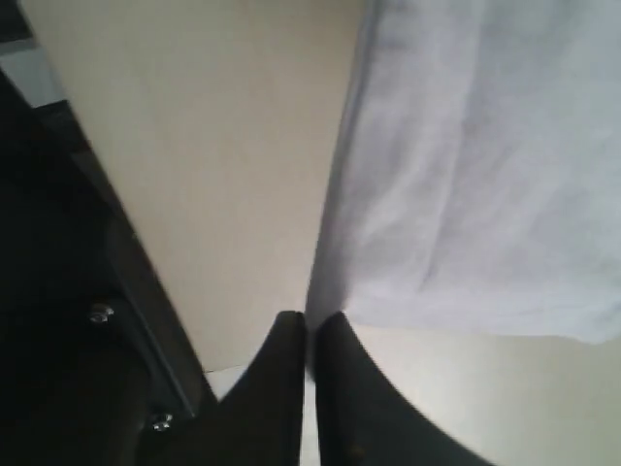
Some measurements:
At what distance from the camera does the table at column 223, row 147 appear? About 201 millimetres
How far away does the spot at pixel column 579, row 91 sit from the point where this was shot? About 184 millimetres
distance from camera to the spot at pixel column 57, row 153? About 198 millimetres
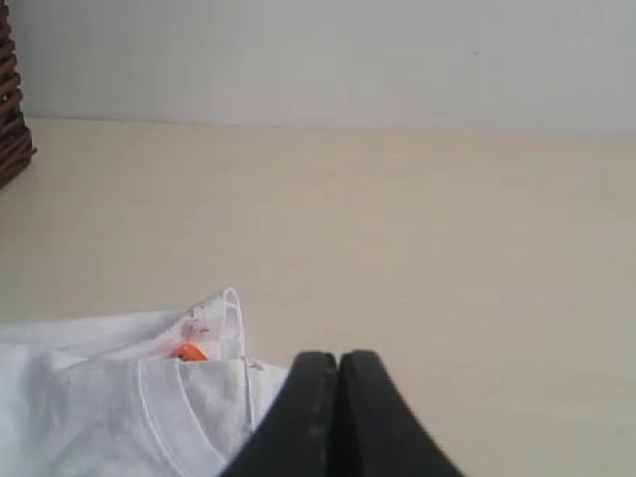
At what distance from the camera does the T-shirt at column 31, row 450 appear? About 345 millimetres
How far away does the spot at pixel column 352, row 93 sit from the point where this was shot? About 662 millimetres
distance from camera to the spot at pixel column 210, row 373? About 389 millimetres
